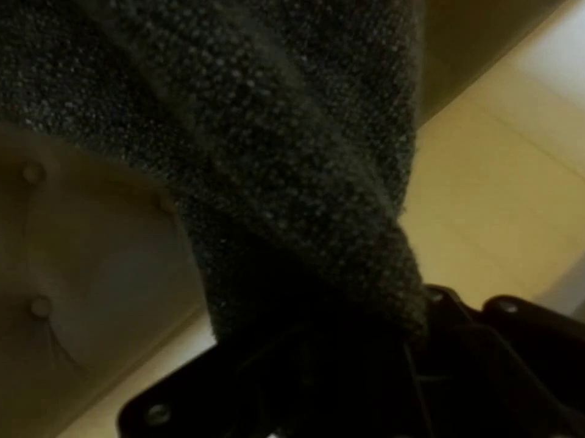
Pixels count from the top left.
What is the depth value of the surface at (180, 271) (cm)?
About 45.3 cm from the camera.
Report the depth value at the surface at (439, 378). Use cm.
The surface at (439, 378) sits about 9.7 cm away.
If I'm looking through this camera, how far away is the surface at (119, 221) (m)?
About 0.451 m from the camera.
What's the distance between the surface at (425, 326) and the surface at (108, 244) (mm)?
Just about 397 mm.
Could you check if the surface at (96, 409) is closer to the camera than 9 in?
no
